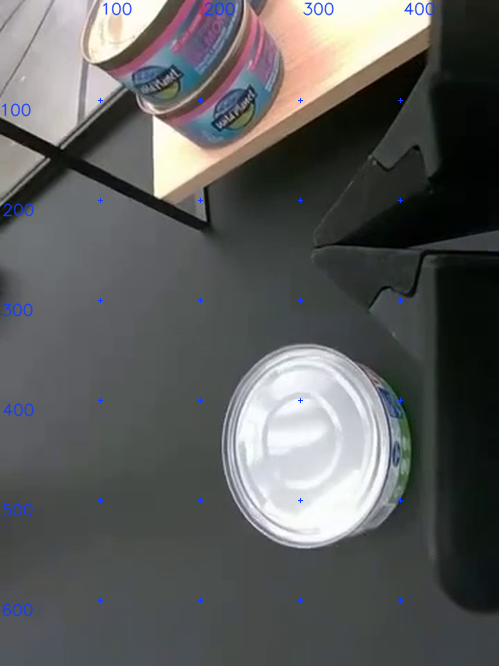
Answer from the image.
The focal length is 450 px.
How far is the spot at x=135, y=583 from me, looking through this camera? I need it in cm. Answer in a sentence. Relative to the camera, the spot at x=135, y=583 sits at a depth of 28.9 cm.
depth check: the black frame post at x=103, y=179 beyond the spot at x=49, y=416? no
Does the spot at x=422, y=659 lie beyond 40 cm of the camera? no
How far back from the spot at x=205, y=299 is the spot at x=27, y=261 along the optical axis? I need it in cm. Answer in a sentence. The camera's distance to the spot at x=27, y=261 is greater than its distance to the spot at x=205, y=299 by 18.9 cm.
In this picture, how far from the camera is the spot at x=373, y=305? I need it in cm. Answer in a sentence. Along the camera's viewing axis, the spot at x=373, y=305 is 7.4 cm out.
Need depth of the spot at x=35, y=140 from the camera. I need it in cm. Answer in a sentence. The estimated depth of the spot at x=35, y=140 from the camera is 23.6 cm.
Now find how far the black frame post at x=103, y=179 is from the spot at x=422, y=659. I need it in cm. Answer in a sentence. The direct distance between the spot at x=422, y=659 and the black frame post at x=103, y=179 works out to 28.1 cm.
